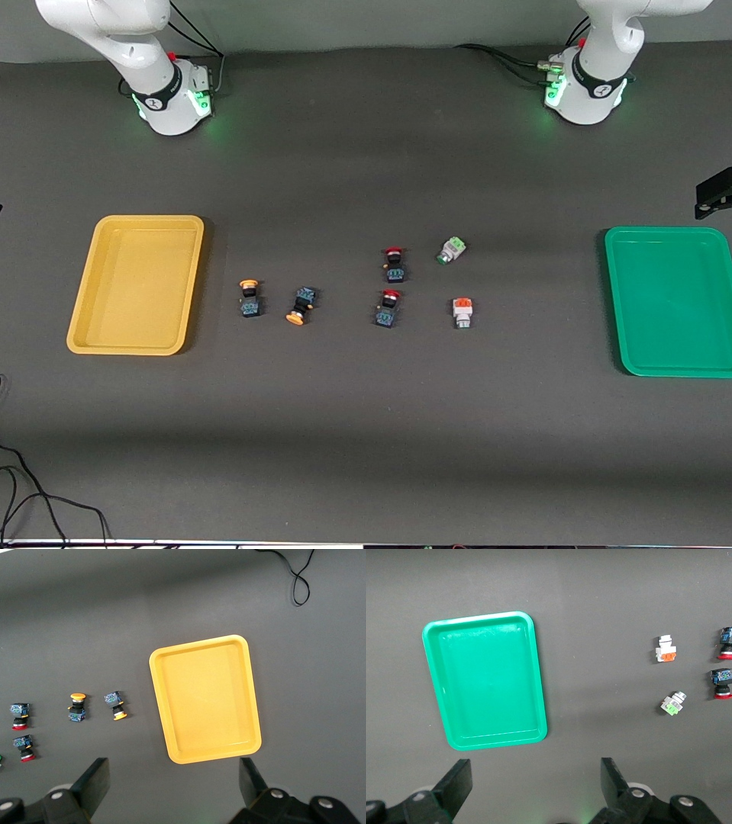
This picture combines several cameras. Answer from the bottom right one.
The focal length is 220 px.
Question: Work out how far the green tray seen at [486, 680] is from the spot at pixel [677, 737]. Measure in m.
Answer: 0.547 m

Question: Work out how far the spot at pixel [381, 676] is from the spot at pixel [445, 739]. Measure in m.
Answer: 0.229 m

Question: Work out how far the spot at pixel [722, 795] is from the spot at pixel [701, 623]. Measure in m.
Answer: 0.517 m

Question: Work out how far the spot at pixel [586, 560] is from the spot at pixel [428, 661]. Measure in m.
Answer: 0.445 m

Question: What's the depth to the green tray seen at [486, 680] (m)?
Answer: 0.571 m

Question: What's the distance from my viewpoint to the spot at pixel [722, 795] (m)?
Answer: 0.662 m

Question: distance camera the spot at pixel [677, 737]
Measure in m.
Answer: 0.618 m

Question: camera to the spot at pixel [381, 676] distance pls
Measure in m.
Answer: 0.565 m

